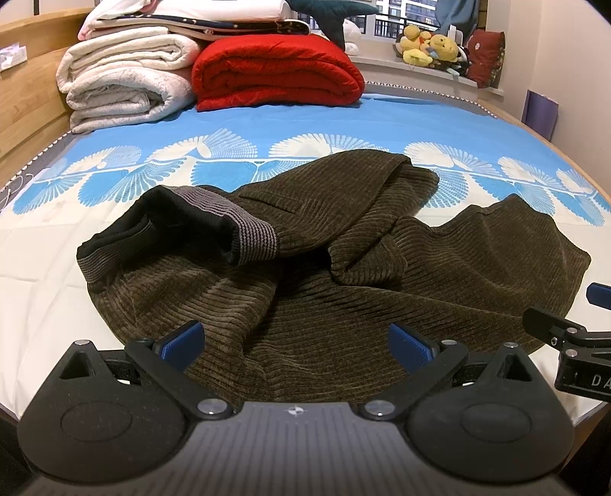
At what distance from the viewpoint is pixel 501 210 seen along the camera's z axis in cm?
43.0

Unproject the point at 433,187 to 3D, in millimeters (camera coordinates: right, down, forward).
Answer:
(247, -124, 468)

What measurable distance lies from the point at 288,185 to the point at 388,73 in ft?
4.177

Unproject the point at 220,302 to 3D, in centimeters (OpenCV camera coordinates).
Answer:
(-7.8, 4.7, 27.9)

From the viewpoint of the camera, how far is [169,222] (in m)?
0.306

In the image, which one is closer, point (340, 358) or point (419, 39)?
point (340, 358)

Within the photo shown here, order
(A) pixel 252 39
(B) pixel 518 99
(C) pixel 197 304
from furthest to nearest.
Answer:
1. (B) pixel 518 99
2. (A) pixel 252 39
3. (C) pixel 197 304

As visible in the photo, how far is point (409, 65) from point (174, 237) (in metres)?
1.470

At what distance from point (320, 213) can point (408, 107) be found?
2.990 ft

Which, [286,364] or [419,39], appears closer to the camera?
[286,364]

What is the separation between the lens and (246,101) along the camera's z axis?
2.762ft

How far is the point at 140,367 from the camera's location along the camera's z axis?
0.074 meters

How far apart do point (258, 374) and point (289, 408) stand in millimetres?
185

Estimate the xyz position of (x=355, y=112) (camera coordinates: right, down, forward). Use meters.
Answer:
(0.189, -0.468, 0.837)

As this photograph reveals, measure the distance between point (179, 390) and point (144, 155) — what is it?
703mm

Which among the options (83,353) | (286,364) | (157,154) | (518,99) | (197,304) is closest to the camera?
(83,353)

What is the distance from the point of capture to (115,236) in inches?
11.21

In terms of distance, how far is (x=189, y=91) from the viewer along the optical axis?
816mm

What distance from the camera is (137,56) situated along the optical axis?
0.696 meters

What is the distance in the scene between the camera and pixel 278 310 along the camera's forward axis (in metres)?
0.292

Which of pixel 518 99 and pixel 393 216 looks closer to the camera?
pixel 393 216

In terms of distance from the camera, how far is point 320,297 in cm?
29.5

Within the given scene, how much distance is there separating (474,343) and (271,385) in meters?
0.213
